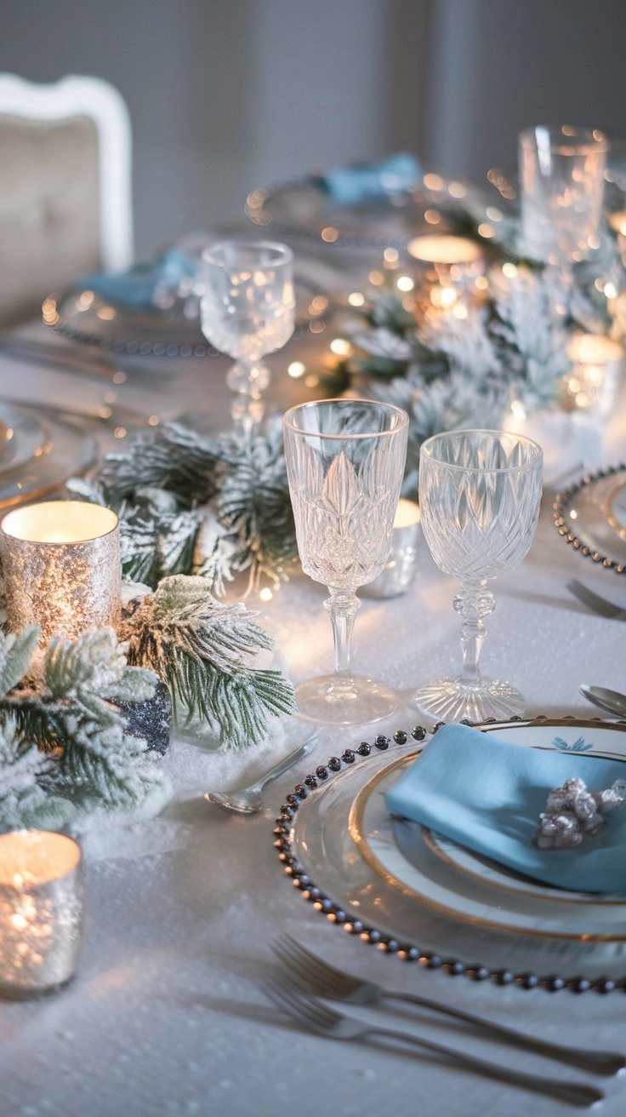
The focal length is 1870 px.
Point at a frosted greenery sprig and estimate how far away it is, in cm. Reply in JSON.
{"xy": [200, 506], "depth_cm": 137.9}
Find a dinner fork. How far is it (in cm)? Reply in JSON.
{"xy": [452, 1056], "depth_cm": 94.0}
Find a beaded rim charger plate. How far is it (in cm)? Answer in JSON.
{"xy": [142, 325], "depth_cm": 186.8}
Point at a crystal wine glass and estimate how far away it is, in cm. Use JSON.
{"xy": [344, 530], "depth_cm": 117.6}
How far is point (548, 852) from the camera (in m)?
1.033
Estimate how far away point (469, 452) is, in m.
1.222
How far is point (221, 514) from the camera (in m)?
1.356
